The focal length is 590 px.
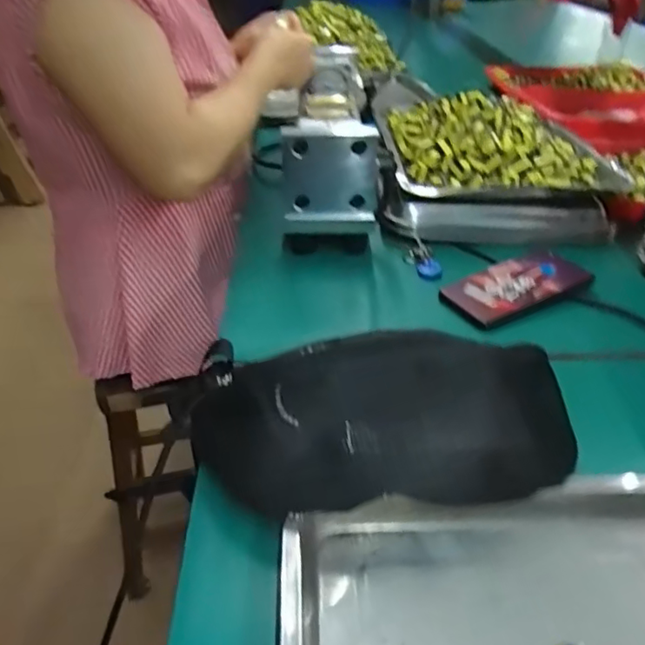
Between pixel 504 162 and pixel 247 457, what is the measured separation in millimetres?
536

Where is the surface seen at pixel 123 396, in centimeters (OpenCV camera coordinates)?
(-30.3, 11.3, 89.0)

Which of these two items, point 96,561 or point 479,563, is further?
point 96,561

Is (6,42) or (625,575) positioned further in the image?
(6,42)

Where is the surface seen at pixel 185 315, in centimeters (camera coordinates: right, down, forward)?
(-19.0, -1.0, 81.5)

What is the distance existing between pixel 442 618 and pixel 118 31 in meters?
0.638

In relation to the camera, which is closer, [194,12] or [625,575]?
[625,575]

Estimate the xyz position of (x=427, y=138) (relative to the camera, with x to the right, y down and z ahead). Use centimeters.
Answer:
(14.2, -25.0, 79.6)

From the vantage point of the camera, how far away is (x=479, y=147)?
29.69 inches

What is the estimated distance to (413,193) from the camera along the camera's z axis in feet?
2.378

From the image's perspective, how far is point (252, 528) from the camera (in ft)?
1.241

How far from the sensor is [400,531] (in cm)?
37.1

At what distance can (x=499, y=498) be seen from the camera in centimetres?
36.9

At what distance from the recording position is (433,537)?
1.198 ft

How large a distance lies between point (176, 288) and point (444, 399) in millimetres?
507

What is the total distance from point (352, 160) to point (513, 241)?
0.235m

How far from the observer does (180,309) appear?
0.815 metres

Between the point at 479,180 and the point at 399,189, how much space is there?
0.336 ft

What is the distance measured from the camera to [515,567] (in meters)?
0.351

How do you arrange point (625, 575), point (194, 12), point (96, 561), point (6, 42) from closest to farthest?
point (625, 575), point (6, 42), point (194, 12), point (96, 561)

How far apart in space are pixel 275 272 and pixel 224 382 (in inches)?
12.80

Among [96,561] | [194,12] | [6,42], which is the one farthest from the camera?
[96,561]

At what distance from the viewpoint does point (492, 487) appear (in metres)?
0.372
